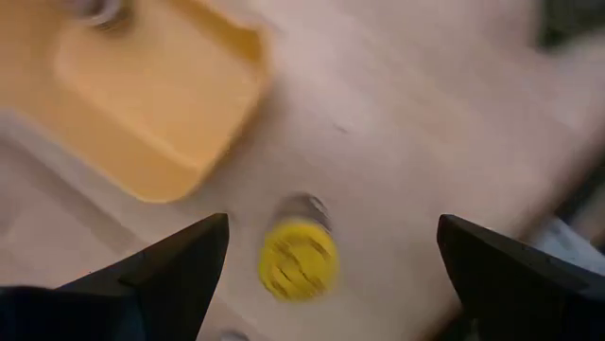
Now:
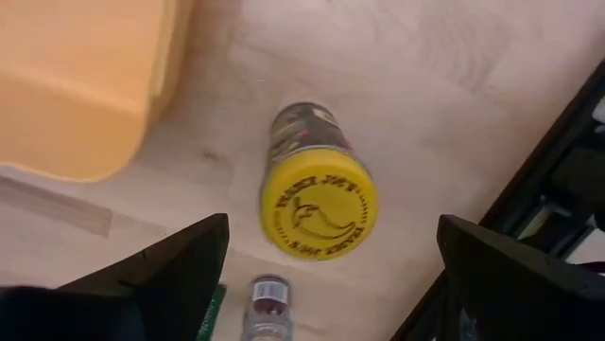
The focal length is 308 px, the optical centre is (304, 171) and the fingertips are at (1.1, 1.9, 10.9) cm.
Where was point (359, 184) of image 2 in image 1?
[328, 250]
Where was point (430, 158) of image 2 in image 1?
[396, 267]
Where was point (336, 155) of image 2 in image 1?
[318, 227]
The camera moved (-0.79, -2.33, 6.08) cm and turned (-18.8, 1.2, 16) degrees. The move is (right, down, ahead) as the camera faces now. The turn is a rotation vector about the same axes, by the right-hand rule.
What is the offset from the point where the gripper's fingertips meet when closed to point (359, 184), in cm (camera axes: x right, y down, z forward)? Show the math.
Same point in image 1: (328, 250)
Lens distortion: small
Without the rotation = (328, 250) rotated by (18.8, -1.2, -16) degrees = (327, 140)
Shift in y = 140 − 184 = -44 px
Pixels from centre = 140 − 171 = -31 px
Depth = (focal length × move down − pixels from centre × move ahead) ÷ shift = (308 × (-2.33) − (-31) × 6.08) ÷ (-44) = (-717.64 − (-188.48)) ÷ (-44) = -529.16 ÷ (-44) = 12.0 cm
Right of the camera = (x − centre x) × depth ÷ focal length = (359 − 304) × 12.0 ÷ 308 = 2.1 cm
Down from the camera = (y − centre y) × depth ÷ focal length = (184 − 171) × 12.0 ÷ 308 = 0.5 cm
Offset = (right, down, depth) − fingertips = (2.1, 0.5, 12.0) − (1.1, 1.9, 10.9) = (1.0, -1.4, 1.1) cm
Between the fingers? maybe
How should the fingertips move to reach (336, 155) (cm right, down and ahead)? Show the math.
Same point in image 1: (318, 227)
Lens distortion: small
Without the rotation = (318, 227) rotated by (18.8, -1.2, -16) degrees = (312, 121)
Shift in y = 121 − 155 = -34 px
Pixels from centre = 121 − 171 = -50 px
Depth = (focal length × move down − pixels from centre × move ahead) ÷ shift = (308 × (-2.33) − (-50) × 6.08) ÷ (-34) = (-717.64 − (-304)) ÷ (-34) = -413.64 ÷ (-34) = 12.2 cm
Right of the camera = (x − centre x) × depth ÷ focal length = (336 − 304) × 12.2 ÷ 308 = 1.3 cm
Down from the camera = (y − centre y) × depth ÷ focal length = (155 − 171) × 12.2 ÷ 308 = -0.6 cm
Offset = (right, down, depth) − fingertips = (1.3, -0.6, 12.2) − (1.1, 1.9, 10.9) = (0.2, -2.5, 1.3) cm
Between the fingers? no
